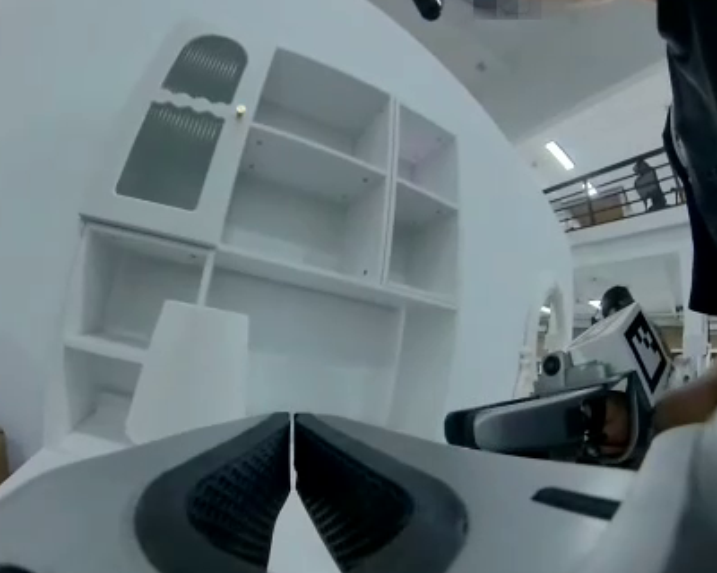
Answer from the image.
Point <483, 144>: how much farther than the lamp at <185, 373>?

1246 mm

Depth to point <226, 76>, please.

509 mm

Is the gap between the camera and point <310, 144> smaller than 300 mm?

nope

